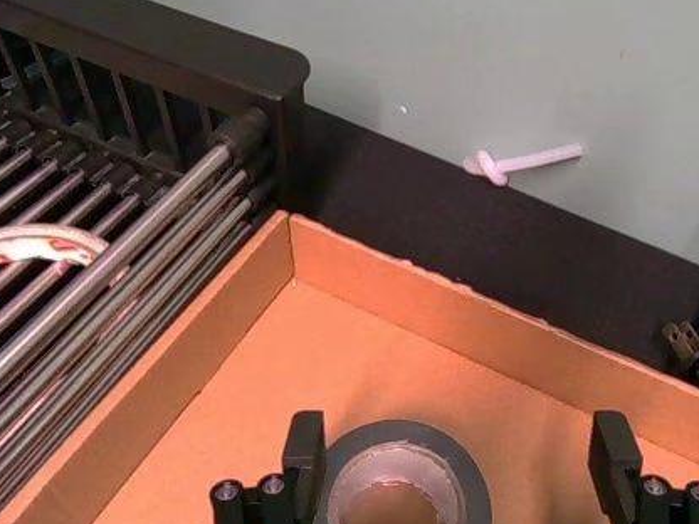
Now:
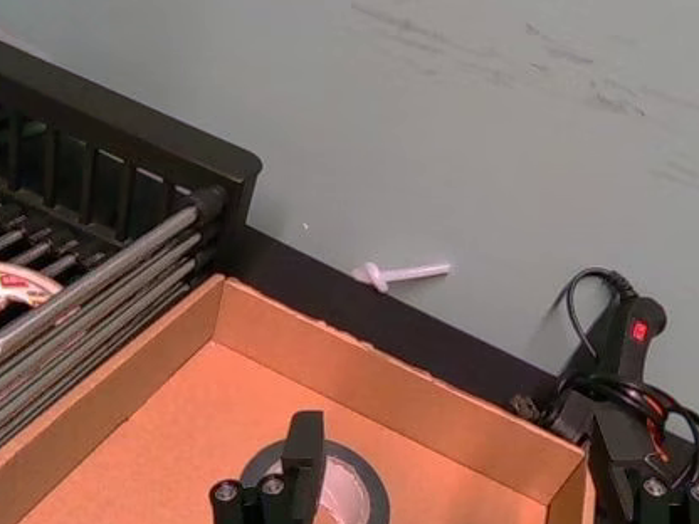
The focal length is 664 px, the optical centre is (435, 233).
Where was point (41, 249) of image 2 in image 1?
[101, 192]
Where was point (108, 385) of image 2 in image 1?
[153, 378]
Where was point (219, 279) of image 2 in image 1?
[281, 217]
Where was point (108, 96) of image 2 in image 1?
[126, 2]
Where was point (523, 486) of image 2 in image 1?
[678, 446]
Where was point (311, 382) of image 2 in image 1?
[409, 323]
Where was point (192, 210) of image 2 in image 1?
[223, 149]
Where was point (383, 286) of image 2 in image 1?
[500, 178]
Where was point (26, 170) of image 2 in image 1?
[76, 101]
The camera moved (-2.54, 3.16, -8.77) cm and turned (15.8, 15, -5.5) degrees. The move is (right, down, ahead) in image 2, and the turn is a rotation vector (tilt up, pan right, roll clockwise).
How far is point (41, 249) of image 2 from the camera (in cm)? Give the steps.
Same point in image 1: (101, 192)
Lens distortion: small
Without the rotation = (101, 192) rotated by (-15.8, -15, 5.5) degrees = (-168, 340)
Parallax in x = -168 - 41 = -209 px
Pixels from centre = -168 - 435 = -603 px
Depth = (focal length · move right - pixels from centre · move ahead) / parallax = (664 · (-2.54) - (-603) · (-8.77)) / (-209) = (-1686.56 - 5288.31) / (-209) = -6974.87 / (-209) = 33.4 cm
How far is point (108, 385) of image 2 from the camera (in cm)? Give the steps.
Same point in image 1: (153, 378)
Lens distortion: small
Without the rotation = (153, 378) rotated by (-15.8, -15, 5.5) degrees = (-164, 590)
Parallax in x = -164 - 108 = -272 px
Pixels from centre = -164 - 435 = -599 px
Depth = (focal length · move right - pixels from centre · move ahead) / parallax = (664 · (-2.54) - (-599) · (-8.77)) / (-272) = (-1686.56 - 5253.23) / (-272) = -6939.79 / (-272) = 25.5 cm
